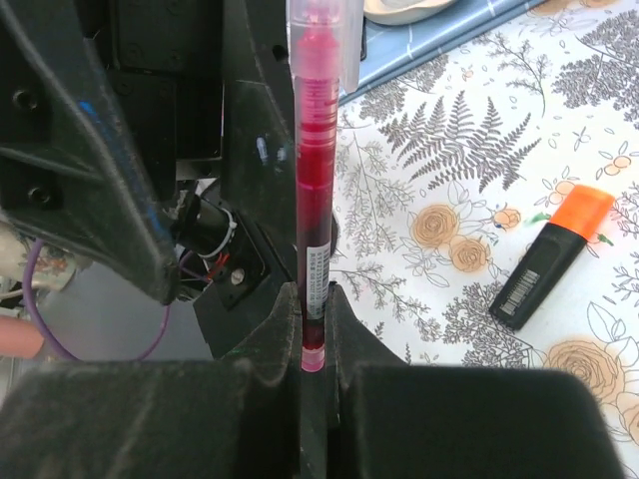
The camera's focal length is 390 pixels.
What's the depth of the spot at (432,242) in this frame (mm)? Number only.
324

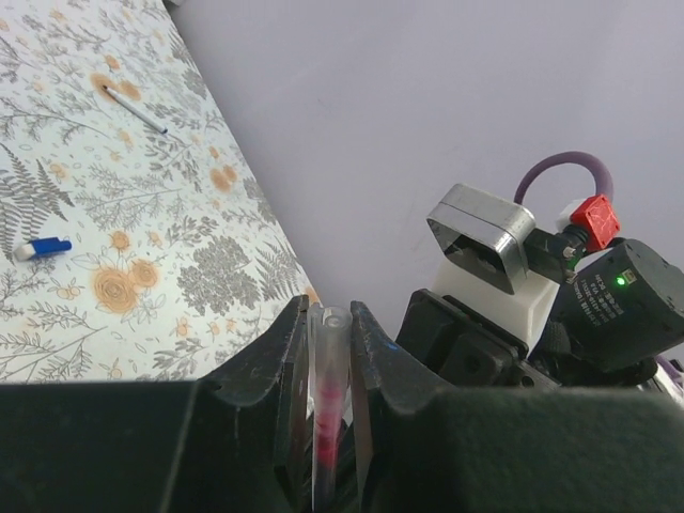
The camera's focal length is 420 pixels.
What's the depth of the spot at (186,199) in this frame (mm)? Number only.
526

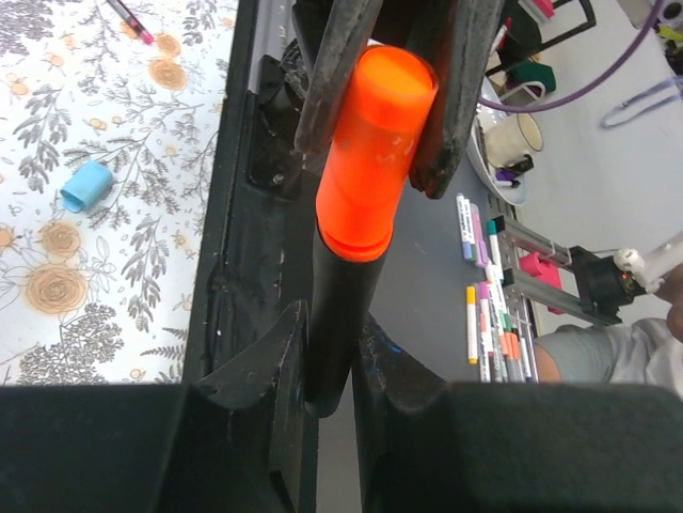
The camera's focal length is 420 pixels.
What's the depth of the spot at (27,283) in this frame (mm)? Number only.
314

